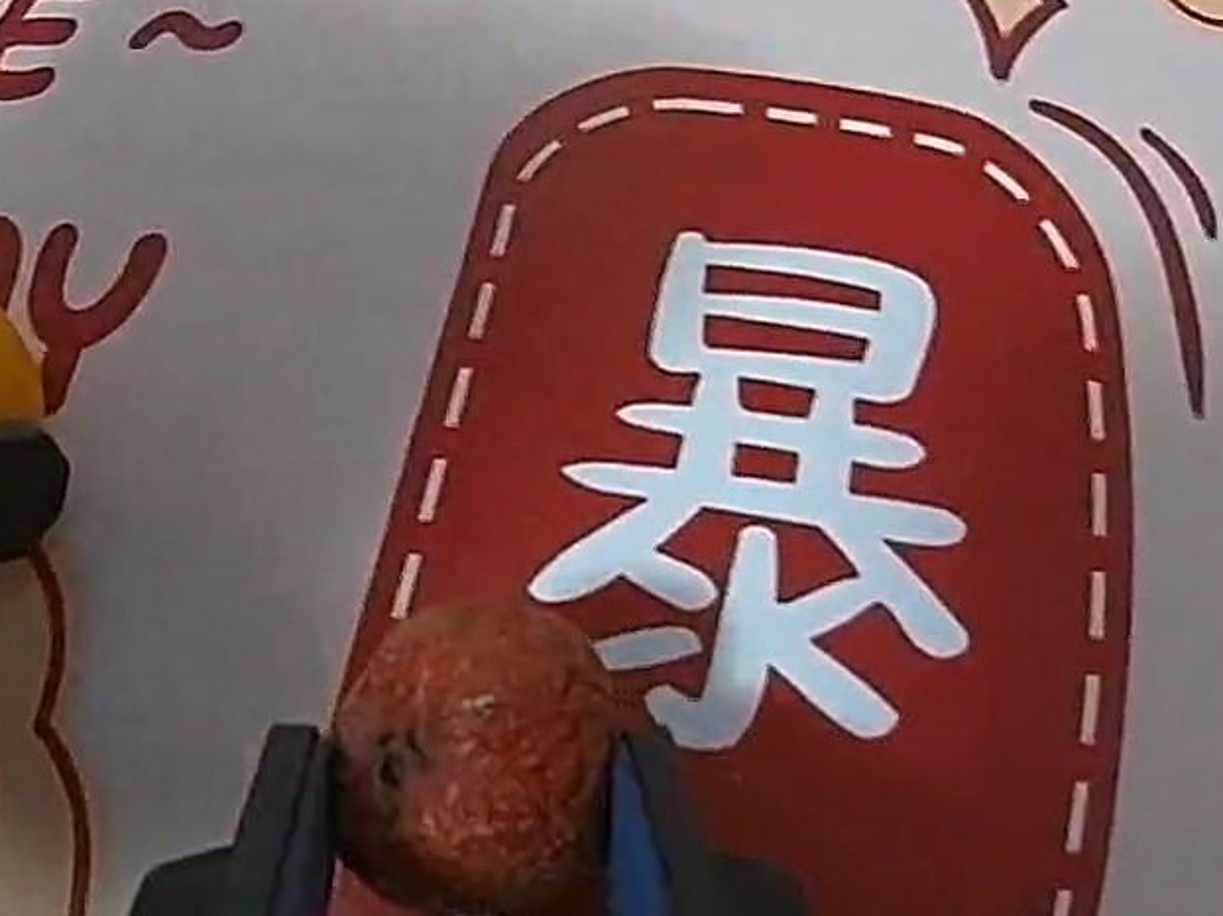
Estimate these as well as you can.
Query: I'm about to grab the mottled red fruit. How wide is it (centimeters)?
Result: 2.5 centimeters.
